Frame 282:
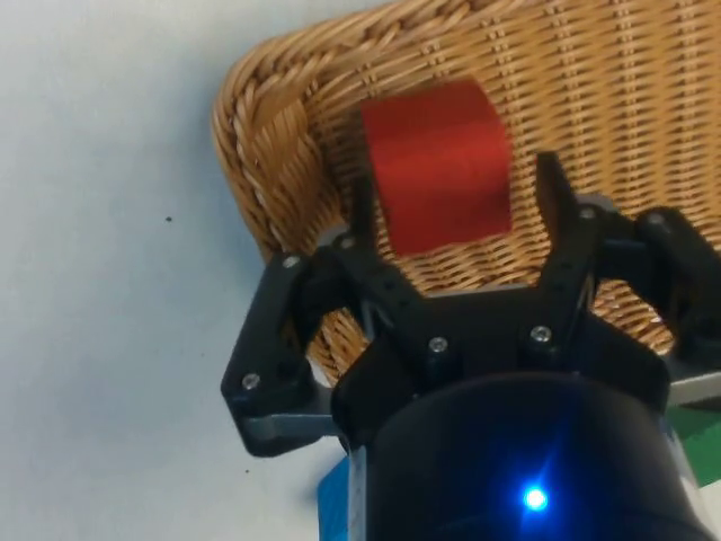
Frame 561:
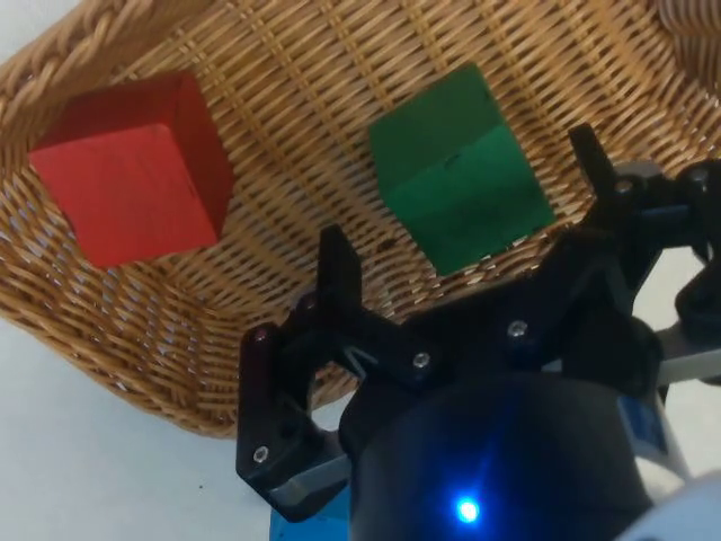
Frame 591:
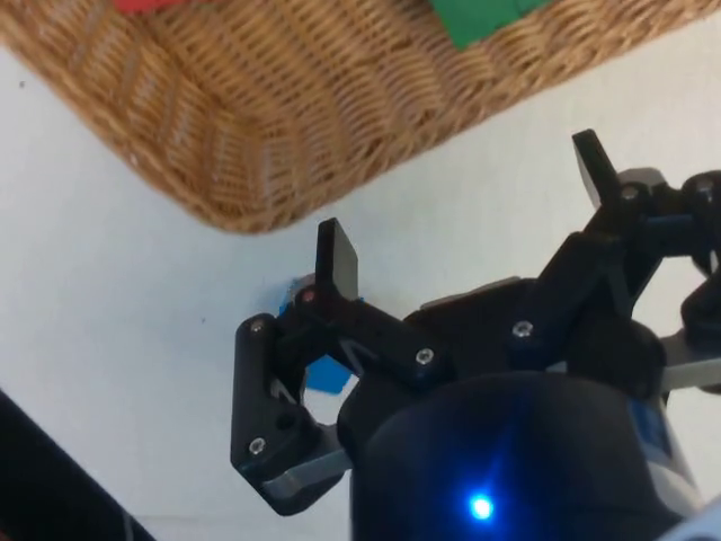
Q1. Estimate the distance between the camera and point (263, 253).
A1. 42.9cm

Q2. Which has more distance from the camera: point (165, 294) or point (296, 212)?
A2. Point (165, 294)

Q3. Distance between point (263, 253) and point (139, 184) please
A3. 8.3cm

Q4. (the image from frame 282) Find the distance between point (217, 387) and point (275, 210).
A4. 16.6cm

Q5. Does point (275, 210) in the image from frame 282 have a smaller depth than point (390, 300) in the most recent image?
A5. Yes

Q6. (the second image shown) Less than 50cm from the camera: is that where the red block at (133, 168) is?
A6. Yes

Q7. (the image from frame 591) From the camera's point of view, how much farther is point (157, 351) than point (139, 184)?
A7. 9.4cm

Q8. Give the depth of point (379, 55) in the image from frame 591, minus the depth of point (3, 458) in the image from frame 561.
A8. -10.0cm

